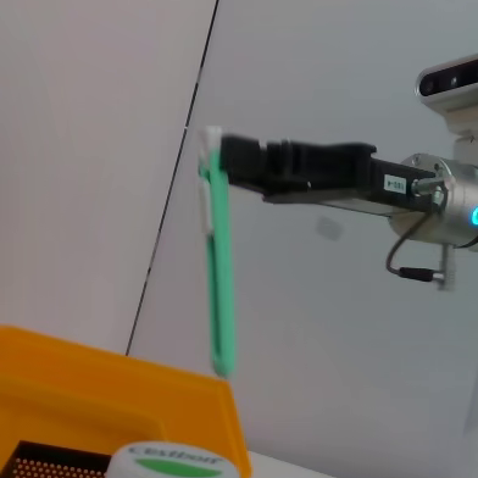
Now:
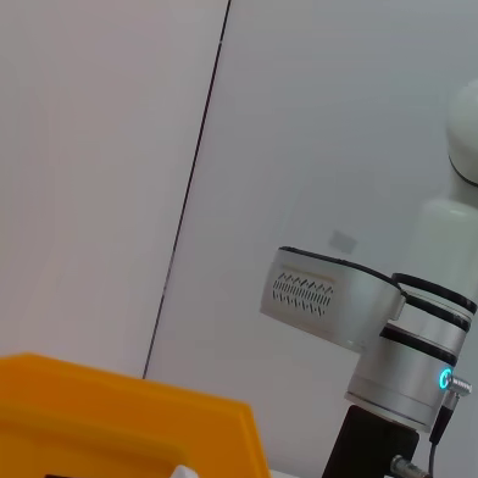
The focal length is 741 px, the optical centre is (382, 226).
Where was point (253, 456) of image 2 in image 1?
[230, 433]
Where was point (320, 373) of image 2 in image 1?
[302, 357]
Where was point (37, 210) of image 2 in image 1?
[21, 183]
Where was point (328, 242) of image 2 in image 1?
[314, 227]
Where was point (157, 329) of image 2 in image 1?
[141, 309]
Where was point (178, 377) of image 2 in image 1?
[161, 357]
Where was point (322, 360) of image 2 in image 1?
[305, 344]
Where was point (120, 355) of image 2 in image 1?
[102, 333]
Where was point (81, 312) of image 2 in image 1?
[64, 288]
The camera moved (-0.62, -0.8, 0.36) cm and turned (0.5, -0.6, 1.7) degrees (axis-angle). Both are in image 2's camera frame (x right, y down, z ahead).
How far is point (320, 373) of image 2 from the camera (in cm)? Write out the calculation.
Same point in image 1: (302, 357)
Lens distortion: small
Without the rotation = (302, 357) rotated by (-0.5, 0.6, -1.7) degrees = (314, 366)
Parallax in y = 366 - 373 = -7 px, too small to triangulate
Estimated depth ~ 83.4 cm
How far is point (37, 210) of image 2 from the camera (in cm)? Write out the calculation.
Same point in image 1: (21, 183)
Lens distortion: too large to triangulate
Estimated depth ~ 60.6 cm
